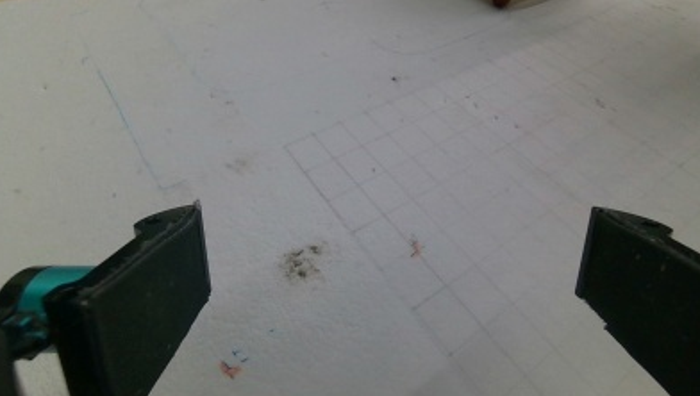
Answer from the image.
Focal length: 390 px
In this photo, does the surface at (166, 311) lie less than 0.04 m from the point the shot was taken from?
Nope.
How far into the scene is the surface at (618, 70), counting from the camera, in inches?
Approx. 12.4 in.
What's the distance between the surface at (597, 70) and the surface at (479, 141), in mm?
Approx. 152 mm.
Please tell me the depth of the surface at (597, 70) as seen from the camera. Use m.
Approx. 0.313 m.
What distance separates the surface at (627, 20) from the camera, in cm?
Approx. 37.9 cm.
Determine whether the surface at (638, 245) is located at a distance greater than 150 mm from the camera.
Nope.
